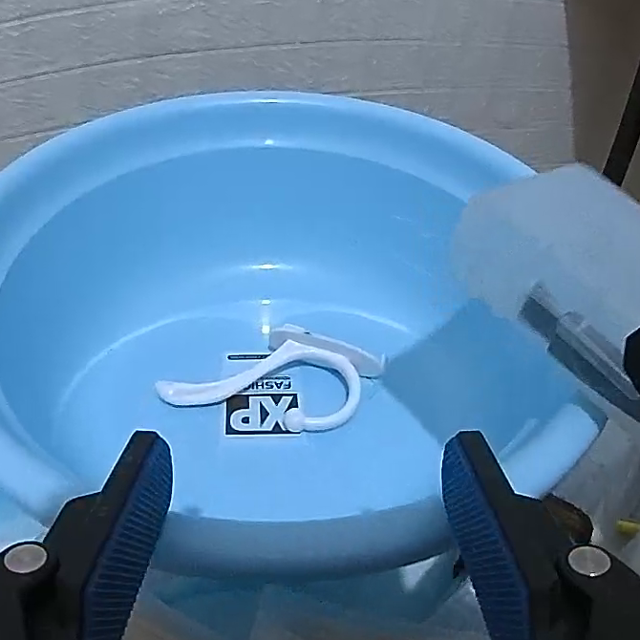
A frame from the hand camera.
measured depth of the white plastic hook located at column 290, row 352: 0.27 m
